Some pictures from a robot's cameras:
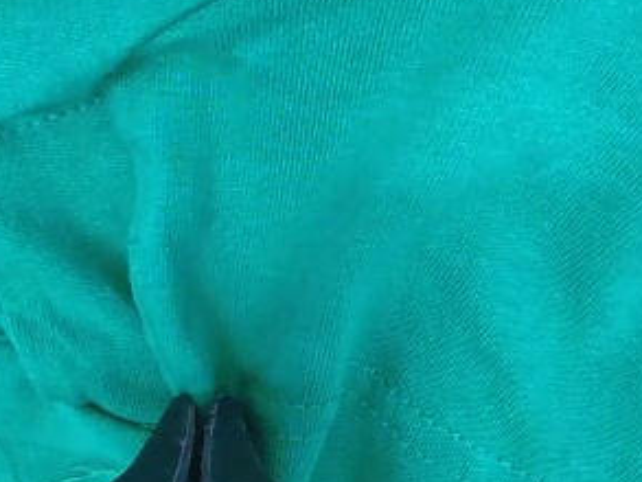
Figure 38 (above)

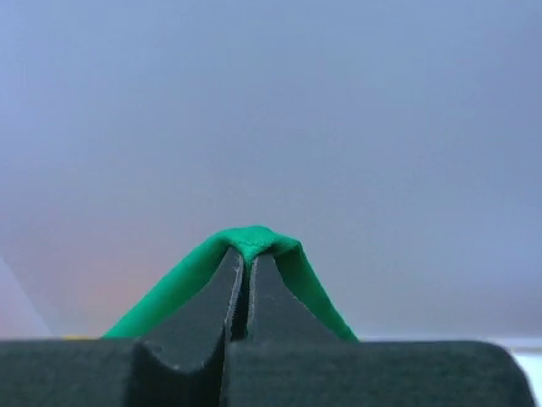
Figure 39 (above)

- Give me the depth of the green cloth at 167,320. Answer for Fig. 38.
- ~137 mm
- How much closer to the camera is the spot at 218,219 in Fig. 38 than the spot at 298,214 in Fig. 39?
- 661 mm
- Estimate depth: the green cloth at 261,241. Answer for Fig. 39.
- ~144 mm
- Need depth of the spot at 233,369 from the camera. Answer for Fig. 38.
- ~142 mm
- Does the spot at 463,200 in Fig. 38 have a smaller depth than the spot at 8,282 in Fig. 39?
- yes
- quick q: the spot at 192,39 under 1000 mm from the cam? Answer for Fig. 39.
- yes
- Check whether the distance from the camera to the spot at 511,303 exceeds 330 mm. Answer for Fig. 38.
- no
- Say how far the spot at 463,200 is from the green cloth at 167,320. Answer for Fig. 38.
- ~50 mm
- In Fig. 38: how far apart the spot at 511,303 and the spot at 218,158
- ~51 mm
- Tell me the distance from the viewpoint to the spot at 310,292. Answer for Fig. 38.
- ~138 mm
